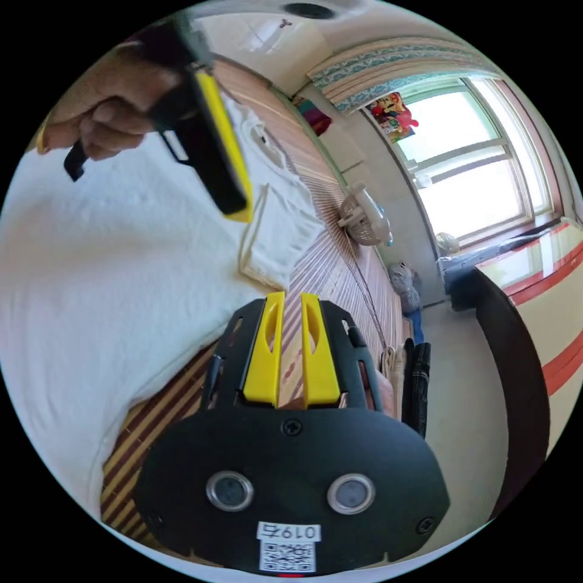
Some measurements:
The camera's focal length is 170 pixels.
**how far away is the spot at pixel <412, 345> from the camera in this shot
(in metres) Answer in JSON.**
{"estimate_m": 0.629}

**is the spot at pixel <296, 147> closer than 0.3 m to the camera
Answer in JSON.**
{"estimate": false}

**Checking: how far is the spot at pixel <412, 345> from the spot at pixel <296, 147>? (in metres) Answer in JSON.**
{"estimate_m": 1.189}

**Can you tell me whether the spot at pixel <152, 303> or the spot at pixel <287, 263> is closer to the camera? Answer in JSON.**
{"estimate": "spot at pixel <152, 303>"}

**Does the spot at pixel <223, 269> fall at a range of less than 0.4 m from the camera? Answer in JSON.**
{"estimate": true}

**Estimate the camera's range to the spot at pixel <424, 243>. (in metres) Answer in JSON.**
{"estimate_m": 1.731}

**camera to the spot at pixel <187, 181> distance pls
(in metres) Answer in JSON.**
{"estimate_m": 0.228}

